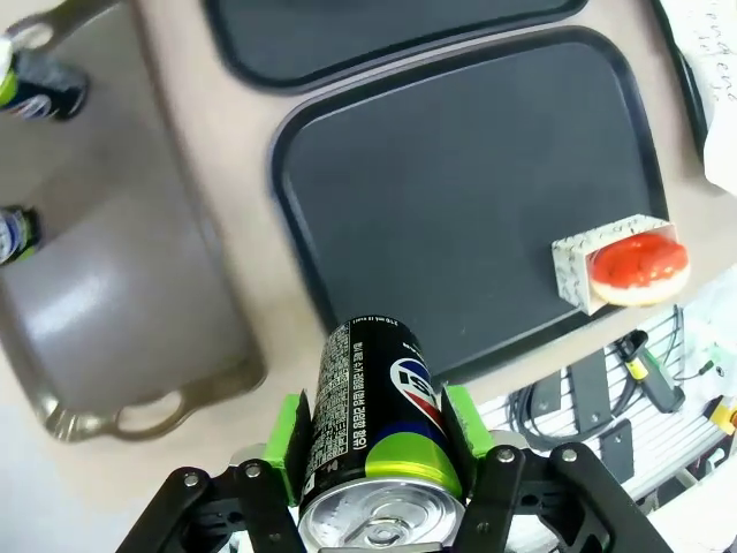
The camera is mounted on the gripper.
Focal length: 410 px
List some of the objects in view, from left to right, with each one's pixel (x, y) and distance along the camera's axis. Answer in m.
- silver metal tray: [126, 322]; 0.330 m
- black tray: [279, 44]; 0.279 m
- black tray: [434, 197]; 0.327 m
- black cable: [521, 421]; 0.565 m
- white patterned paper box: [571, 255]; 0.317 m
- black handheld tool: [641, 365]; 0.533 m
- donut with red icing: [644, 269]; 0.273 m
- black tray: [693, 101]; 0.301 m
- yellow and black tool: [722, 410]; 0.605 m

